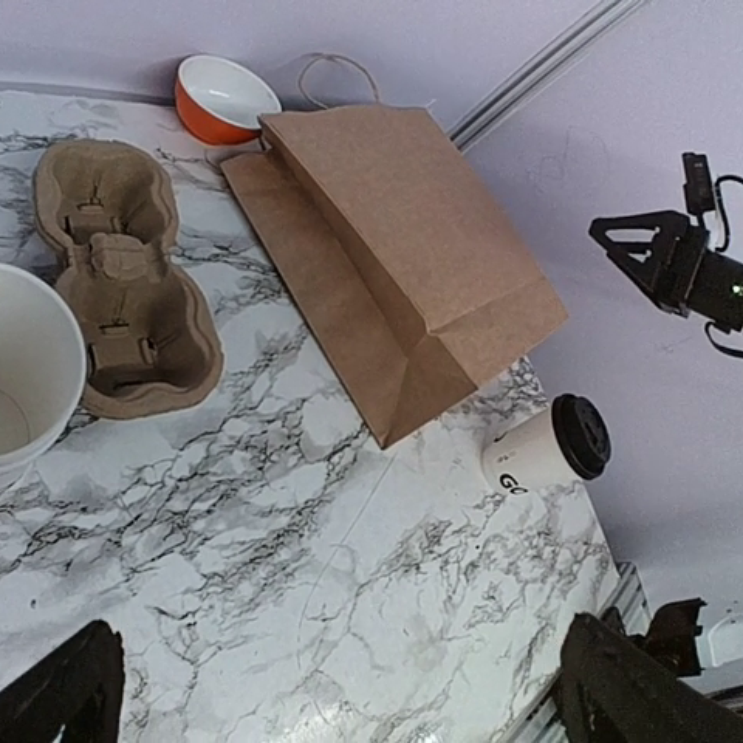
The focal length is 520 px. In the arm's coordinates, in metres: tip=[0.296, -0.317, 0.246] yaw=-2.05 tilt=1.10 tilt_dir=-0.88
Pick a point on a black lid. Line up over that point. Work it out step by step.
Black lid: at (579, 429)
Spot straight below the gripper: (96, 641)
Gap right in the image ≈ 0.370 m
Gap up in the image ≈ 0.188 m
Image right, in the arm's axes = (cos(yaw), sin(yaw)) = (cos(-2.05), sin(-2.05)) = (-0.461, -0.887)
Image up, in the arm's axes = (-sin(yaw), cos(yaw)) = (0.887, -0.461)
Move = gap right × image right + gap up × image up = 0.370 × (-0.461, -0.887) + 0.188 × (0.887, -0.461) = (-0.004, -0.415) m
New position = tip + move = (0.296, -0.317) + (-0.004, -0.415) = (0.292, -0.732) m
Length of the move = √((-0.004)² + (-0.415)²) = 0.415 m
Already lined up (within 0.02 m)? 0.415 ≥ 0.02, so no
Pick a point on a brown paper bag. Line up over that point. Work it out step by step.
Brown paper bag: at (421, 293)
Spot straight below the gripper: (96, 641)
Gap right in the image ≈ 0.176 m
Gap up in the image ≈ 0.259 m
Image right, in the arm's axes = (cos(yaw), sin(yaw)) = (cos(-2.05), sin(-2.05)) = (-0.461, -0.887)
Image up, in the arm's axes = (-sin(yaw), cos(yaw)) = (0.887, -0.461)
Move = gap right × image right + gap up × image up = 0.176 × (-0.461, -0.887) + 0.259 × (0.887, -0.461) = (0.149, -0.276) m
New position = tip + move = (0.296, -0.317) + (0.149, -0.276) = (0.445, -0.593) m
Length of the move = √(0.149² + (-0.276)²) = 0.314 m
Already lined up (within 0.02 m)? 0.314 ≥ 0.02, so no
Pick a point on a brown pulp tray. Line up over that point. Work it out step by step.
Brown pulp tray: at (104, 200)
Spot straight below the gripper: (96, 641)
Gap right in the image ≈ -0.062 m
Gap up in the image ≈ 0.306 m
Image right, in the arm's axes = (cos(yaw), sin(yaw)) = (cos(-2.05), sin(-2.05)) = (-0.461, -0.887)
Image up, in the arm's axes = (-sin(yaw), cos(yaw)) = (0.887, -0.461)
Move = gap right × image right + gap up × image up = -0.062 × (-0.461, -0.887) + 0.306 × (0.887, -0.461) = (0.300, -0.086) m
New position = tip + move = (0.296, -0.317) + (0.300, -0.086) = (0.596, -0.403) m
Length of the move = √(0.300² + (-0.086)²) = 0.312 m
Already lined up (within 0.02 m)? 0.312 ≥ 0.02, so no
